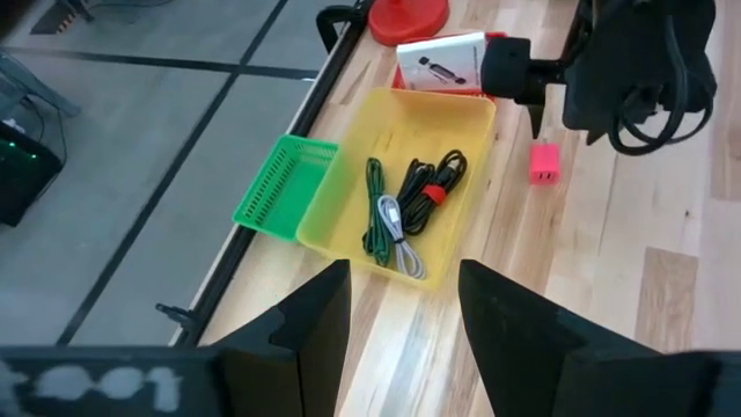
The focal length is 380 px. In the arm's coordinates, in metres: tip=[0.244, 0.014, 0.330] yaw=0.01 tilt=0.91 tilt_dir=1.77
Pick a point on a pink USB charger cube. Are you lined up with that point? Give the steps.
Pink USB charger cube: pixel (544, 151)
Going straight down, the gripper lands at: (460, 390)
Offset right in the picture ≈ 0.136 m
Offset up in the picture ≈ 0.260 m
Picture right, in the arm's axes = (cos(yaw), sin(yaw)) = (cos(0.01), sin(0.01)) = (1.000, 0.010)
Picture up, in the arm's axes = (-sin(yaw), cos(yaw)) = (-0.010, 1.000)
Move = offset right × picture right + offset up × picture up = 0.136 × (1.000, 0.010) + 0.260 × (-0.010, 1.000) = (0.133, 0.261) m
Goal = tip + move = (0.244, 0.014) + (0.133, 0.261) = (0.377, 0.275) m
Distance to move = √(0.133² + 0.261²) = 0.293 m
Lined up (within 0.02 m)? 0.293 ≥ 0.02, so no
